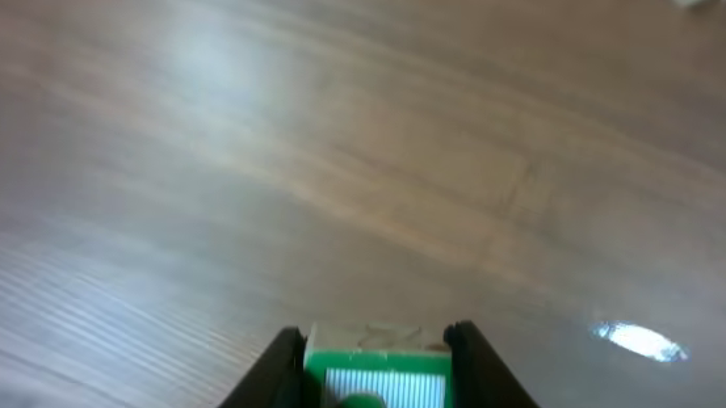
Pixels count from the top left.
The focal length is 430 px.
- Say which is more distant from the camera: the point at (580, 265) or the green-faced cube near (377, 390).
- The point at (580, 265).
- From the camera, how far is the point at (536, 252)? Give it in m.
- Approximately 0.34m.
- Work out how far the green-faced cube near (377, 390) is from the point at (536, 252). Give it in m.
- Approximately 0.29m.
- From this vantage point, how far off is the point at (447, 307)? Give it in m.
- Approximately 0.34m.
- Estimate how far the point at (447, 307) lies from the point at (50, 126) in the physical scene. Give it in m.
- Approximately 0.34m.
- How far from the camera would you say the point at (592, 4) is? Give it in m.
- Approximately 0.32m.
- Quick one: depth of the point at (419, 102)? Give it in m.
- Approximately 0.33m.
